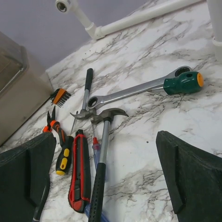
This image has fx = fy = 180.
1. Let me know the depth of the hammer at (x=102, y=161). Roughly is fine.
30 centimetres
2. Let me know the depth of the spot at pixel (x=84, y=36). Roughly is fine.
63 centimetres
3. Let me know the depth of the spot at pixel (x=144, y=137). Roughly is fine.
30 centimetres
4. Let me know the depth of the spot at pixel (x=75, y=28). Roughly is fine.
60 centimetres
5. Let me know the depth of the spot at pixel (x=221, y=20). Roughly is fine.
23 centimetres
